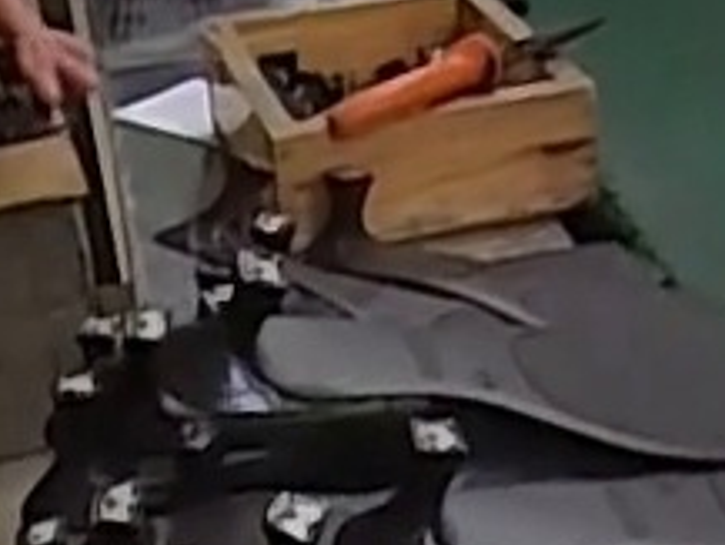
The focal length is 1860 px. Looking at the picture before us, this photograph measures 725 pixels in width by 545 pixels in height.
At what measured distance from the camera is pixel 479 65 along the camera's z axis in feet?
2.80

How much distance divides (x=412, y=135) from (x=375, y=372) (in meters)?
0.23

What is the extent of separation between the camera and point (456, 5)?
0.99 meters

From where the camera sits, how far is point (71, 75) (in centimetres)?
97.8

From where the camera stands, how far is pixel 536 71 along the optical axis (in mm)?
869

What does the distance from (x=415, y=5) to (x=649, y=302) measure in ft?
0.98

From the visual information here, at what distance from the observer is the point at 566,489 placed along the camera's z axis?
0.60 metres

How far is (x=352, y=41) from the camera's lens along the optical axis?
101.8 centimetres

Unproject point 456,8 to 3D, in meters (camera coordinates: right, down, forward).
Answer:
(0.050, -0.140, 0.996)

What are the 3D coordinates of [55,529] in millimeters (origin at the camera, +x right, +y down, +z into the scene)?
(-101, 85, 606)

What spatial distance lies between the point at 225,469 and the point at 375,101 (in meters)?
0.25

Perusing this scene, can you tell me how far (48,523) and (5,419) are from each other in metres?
0.34

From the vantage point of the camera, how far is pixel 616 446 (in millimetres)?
615

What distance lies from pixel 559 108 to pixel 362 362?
0.26 m

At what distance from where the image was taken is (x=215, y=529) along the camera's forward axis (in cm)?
59.7

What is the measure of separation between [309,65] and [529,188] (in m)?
0.19

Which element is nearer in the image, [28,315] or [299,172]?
[299,172]

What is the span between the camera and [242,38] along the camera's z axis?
96.0 cm

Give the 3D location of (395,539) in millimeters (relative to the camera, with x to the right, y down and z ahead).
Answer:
(10, 83, 574)
